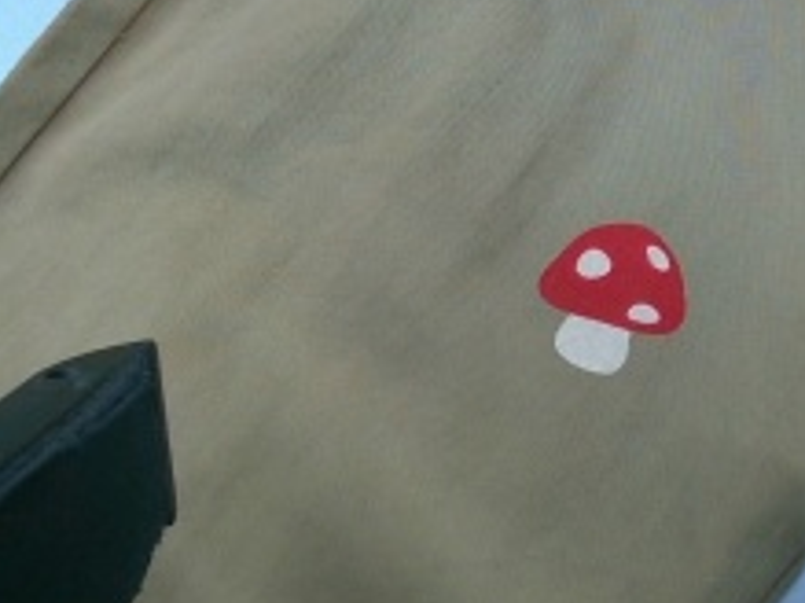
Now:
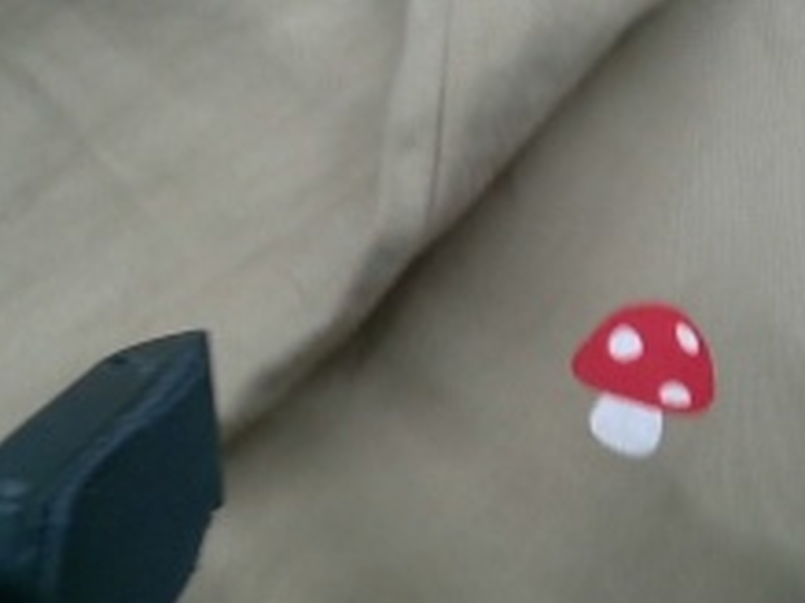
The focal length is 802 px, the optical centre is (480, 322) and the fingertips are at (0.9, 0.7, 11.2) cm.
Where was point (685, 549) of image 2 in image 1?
[650, 465]
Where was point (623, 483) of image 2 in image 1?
[588, 401]
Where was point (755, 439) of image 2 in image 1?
[727, 358]
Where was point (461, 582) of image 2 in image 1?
[418, 498]
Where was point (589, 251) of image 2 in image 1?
[559, 173]
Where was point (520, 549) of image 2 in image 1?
[479, 466]
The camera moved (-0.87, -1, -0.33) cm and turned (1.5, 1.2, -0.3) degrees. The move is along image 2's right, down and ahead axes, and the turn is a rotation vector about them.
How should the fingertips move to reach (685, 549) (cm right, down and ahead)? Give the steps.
Match in image 1: (650, 465)
Lens distortion: small
Without the rotation = (650, 465) rotated by (-1.5, -1.2, 0.3) degrees = (633, 487)
Shift in y = 487 - 549 = -62 px
Pixels from centre = 487 - 322 = 165 px
Depth = (focal length * move down - pixels from centre * move ahead) / shift = (802 * (-1) - 165 * (-0.33)) / (-62) = (-802 - (-54.45)) / (-62) = -747.55 / (-62) = 12.1 cm
Right of the camera = (x - centre x) * depth / focal length = (685 - 480) * 12.1 / 802 = 3.1 cm
Down from the camera = (y - centre y) * depth / focal length = (549 - 322) * 12.1 / 802 = 3.4 cm
From the fingertips = (right, down, depth) - fingertips = (3.1, 3.4, 12.1) - (0.9, 0.7, 11.2) = (2.2, 2.7, 0.9) cm
Would closing now pinch that exact spot? no
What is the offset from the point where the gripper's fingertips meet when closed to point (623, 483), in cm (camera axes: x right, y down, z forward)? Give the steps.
Match in image 1: (588, 401)
Lens distortion: small
Without the rotation = (588, 401) rotated by (-1.5, -1.2, 0.3) degrees = (571, 423)
Shift in y = 423 - 483 = -60 px
Pixels from centre = 423 - 322 = 101 px
Depth = (focal length * move down - pixels from centre * move ahead) / shift = (802 * (-1) - 101 * (-0.33)) / (-60) = (-802 - (-33.33)) / (-60) = -768.67 / (-60) = 12.8 cm
Right of the camera = (x - centre x) * depth / focal length = (623 - 480) * 12.8 / 802 = 2.3 cm
Down from the camera = (y - centre y) * depth / focal length = (483 - 322) * 12.8 / 802 = 2.6 cm
From the fingertips = (right, down, depth) - fingertips = (2.3, 2.6, 12.8) - (0.9, 0.7, 11.2) = (1.4, 1.9, 1.6) cm
Would closing now pinch that exact spot? no
